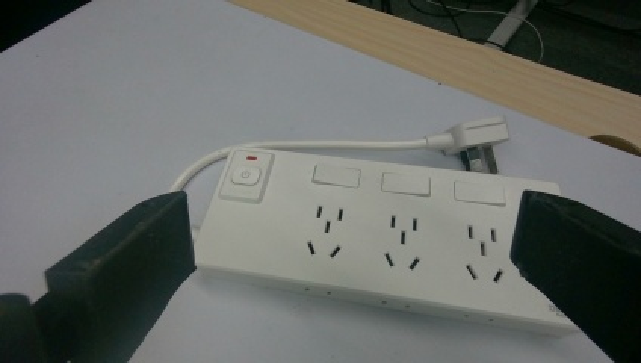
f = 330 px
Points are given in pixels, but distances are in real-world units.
| est. distance the spot at pixel (413, 142) to the spot at pixel (247, 150) | 11 centimeters. |
| pixel of the power strip | (378, 242) |
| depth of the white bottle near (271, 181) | Not visible. |
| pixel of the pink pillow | No pink pillow in view. |
